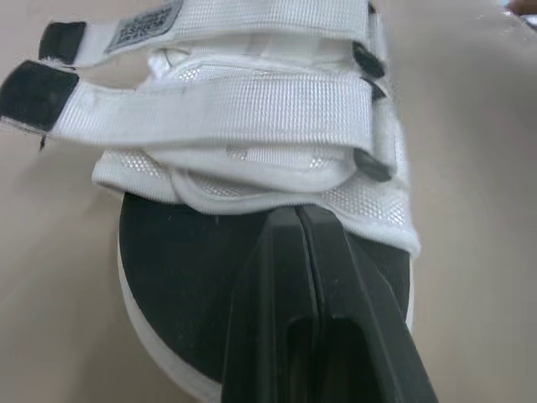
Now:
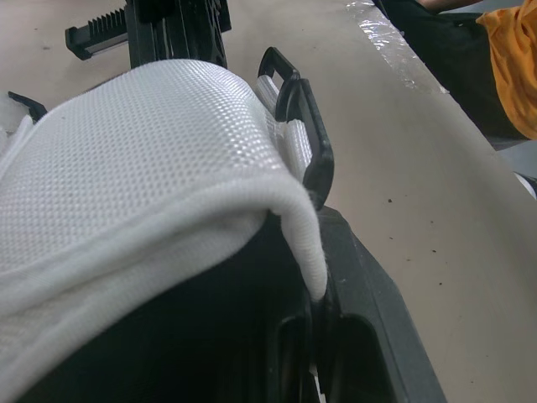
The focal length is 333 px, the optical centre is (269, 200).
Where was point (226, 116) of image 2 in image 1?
moved
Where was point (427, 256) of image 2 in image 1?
out of view
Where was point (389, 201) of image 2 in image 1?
out of view
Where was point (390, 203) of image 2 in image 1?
out of view
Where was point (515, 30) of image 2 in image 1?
out of view
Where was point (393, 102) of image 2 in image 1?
out of view
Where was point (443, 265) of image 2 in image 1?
out of view
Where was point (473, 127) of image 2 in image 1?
out of view
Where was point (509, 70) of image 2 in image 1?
out of view
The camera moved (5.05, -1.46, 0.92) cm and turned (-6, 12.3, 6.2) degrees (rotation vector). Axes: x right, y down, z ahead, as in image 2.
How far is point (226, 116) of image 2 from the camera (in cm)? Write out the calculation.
In image 1: it moved, so can't triangulate
Depth by eye ≈ 6.2 cm
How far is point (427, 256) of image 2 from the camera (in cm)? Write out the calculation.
In image 1: out of view, so can't triangulate
Depth by eye ≈ 12.7 cm
